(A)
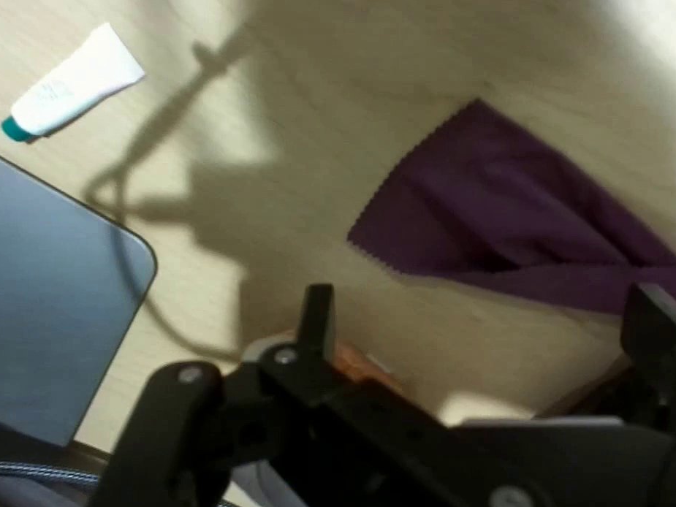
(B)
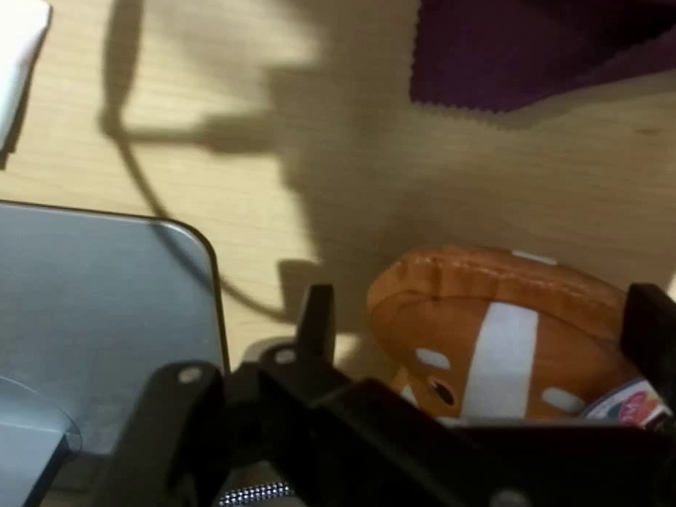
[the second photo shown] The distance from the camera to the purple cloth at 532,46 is 15.7 centimetres.
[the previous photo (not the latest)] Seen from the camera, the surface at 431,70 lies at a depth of 22.4 centimetres.
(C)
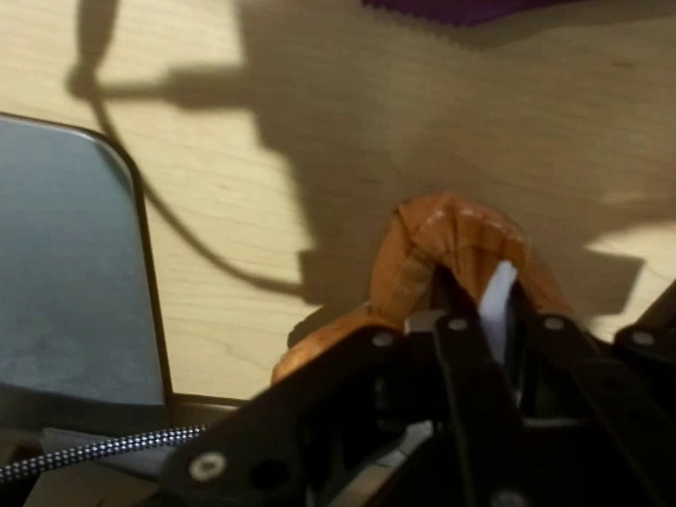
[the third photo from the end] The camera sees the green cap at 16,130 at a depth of 25.1 centimetres.
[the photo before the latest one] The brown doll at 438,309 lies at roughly 17.5 centimetres from the camera.
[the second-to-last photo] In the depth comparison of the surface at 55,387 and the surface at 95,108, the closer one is the surface at 95,108.
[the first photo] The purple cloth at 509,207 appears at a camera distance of 23.7 centimetres.
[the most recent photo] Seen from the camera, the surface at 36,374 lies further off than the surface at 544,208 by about 9.4 centimetres.
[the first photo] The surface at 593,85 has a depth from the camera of 21.5 centimetres.
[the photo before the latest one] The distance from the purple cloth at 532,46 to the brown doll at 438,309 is 8.7 centimetres.
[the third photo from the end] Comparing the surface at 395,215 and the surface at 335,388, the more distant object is the surface at 395,215.
